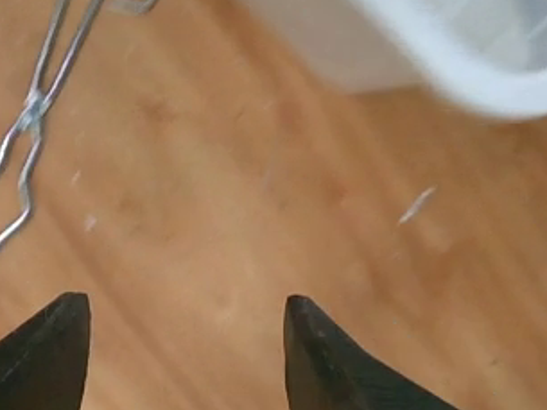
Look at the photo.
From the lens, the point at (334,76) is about 377 millimeters away.
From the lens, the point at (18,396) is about 91 millimeters away.
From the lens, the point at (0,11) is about 363 millimeters away.
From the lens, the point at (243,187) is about 393 millimeters away.
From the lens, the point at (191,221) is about 389 millimeters away.
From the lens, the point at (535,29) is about 276 millimeters away.
